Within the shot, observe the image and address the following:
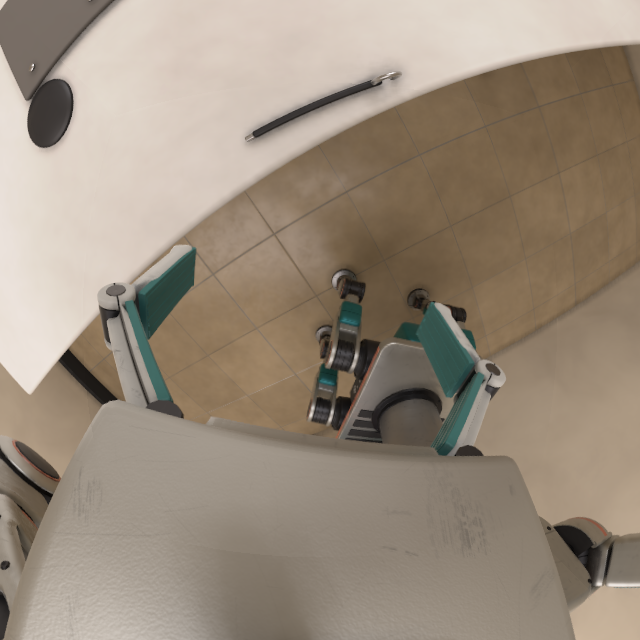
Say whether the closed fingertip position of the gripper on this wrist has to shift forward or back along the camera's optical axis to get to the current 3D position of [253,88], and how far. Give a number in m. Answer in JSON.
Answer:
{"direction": "forward", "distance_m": 0.064}

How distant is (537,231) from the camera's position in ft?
3.414

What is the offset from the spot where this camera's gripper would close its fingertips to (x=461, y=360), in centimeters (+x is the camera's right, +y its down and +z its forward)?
(7.1, 3.5, -3.9)

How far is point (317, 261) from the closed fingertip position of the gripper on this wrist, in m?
0.974

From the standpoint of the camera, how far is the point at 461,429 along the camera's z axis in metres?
0.089

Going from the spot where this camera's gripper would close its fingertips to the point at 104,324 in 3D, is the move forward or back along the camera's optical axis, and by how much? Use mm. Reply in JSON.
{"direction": "back", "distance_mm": 70}

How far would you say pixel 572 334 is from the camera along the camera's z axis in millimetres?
1145

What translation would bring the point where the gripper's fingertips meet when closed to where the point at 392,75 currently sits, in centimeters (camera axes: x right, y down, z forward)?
(7.1, -21.1, 3.9)

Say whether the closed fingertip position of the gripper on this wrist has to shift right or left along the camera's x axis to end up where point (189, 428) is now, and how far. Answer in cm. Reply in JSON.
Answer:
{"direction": "left", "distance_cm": 2.0}

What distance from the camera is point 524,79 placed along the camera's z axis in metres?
0.705

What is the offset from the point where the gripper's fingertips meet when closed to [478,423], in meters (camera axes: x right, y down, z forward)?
(0.066, 0.056, -0.069)

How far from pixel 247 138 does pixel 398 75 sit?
162 millimetres

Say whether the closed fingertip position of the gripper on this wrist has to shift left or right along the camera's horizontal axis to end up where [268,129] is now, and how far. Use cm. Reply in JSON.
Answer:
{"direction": "left", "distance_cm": 4.7}

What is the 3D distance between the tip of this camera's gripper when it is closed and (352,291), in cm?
70.1

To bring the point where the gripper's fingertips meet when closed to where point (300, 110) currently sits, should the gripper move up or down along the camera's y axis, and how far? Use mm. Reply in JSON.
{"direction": "up", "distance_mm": 188}

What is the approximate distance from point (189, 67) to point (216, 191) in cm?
14.8

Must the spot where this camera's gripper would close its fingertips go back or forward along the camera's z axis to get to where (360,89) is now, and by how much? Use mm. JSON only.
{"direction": "forward", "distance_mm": 61}

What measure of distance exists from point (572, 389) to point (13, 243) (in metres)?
1.780

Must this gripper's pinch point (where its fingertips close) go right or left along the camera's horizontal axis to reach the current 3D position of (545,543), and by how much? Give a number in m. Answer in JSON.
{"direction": "right", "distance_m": 0.051}

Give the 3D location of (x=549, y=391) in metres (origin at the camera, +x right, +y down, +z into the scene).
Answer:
(1.014, 0.316, 1.041)
